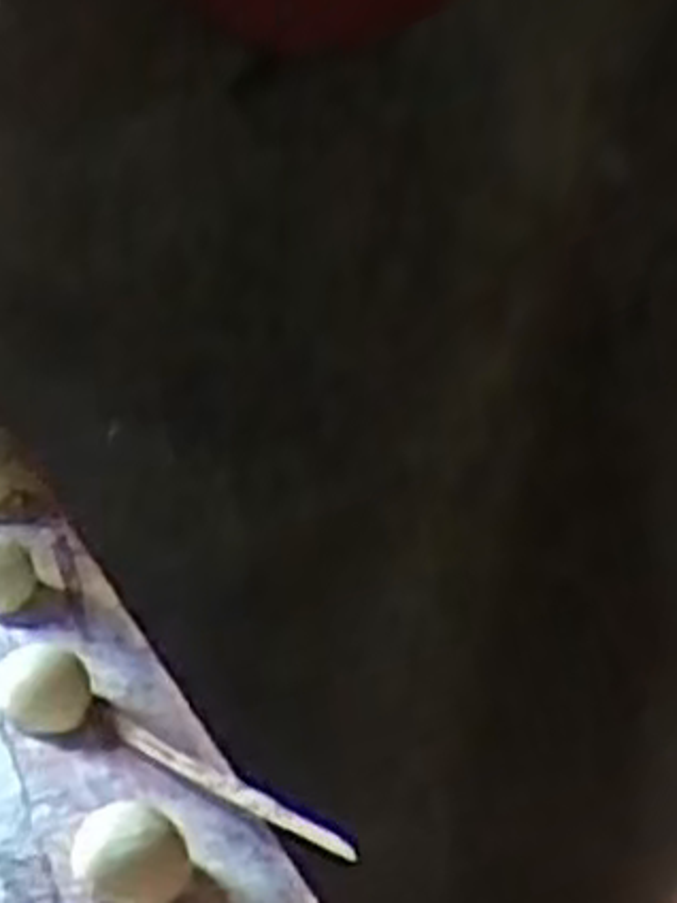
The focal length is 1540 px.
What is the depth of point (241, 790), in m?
0.494
